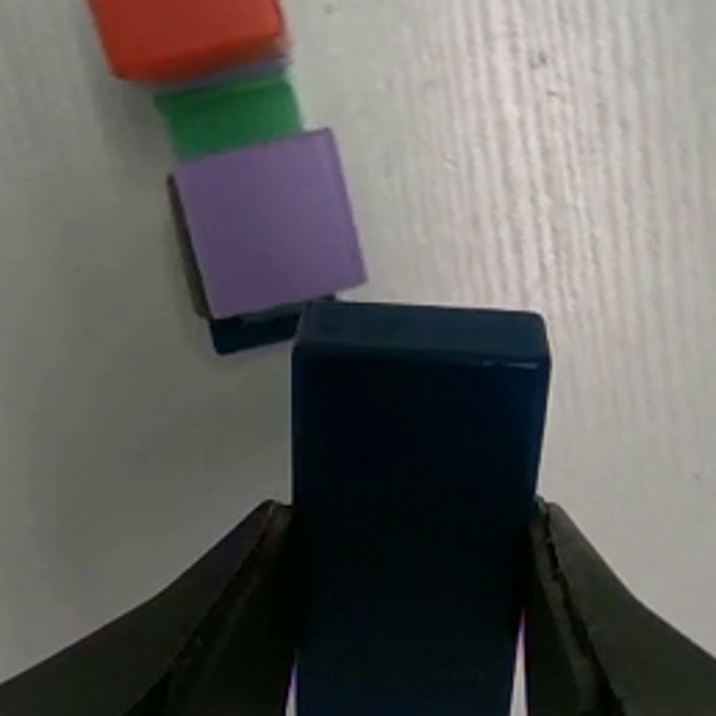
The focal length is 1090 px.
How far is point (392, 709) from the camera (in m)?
0.154
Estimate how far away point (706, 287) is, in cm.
28.7
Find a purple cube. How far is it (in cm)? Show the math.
Position in the image: (265, 209)
Edge pixels: (191, 244), (350, 206)
Apparent span = sqrt((350 - 191)**2 + (244 - 206)**2) = 163 px
Real span ~ 3.0 cm
Depth = focal length * real span / apparent span = 1090 * 3.0 / 163 = 20.1 cm
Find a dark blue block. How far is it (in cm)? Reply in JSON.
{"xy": [417, 403], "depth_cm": 13.5}
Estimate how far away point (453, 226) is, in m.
0.277
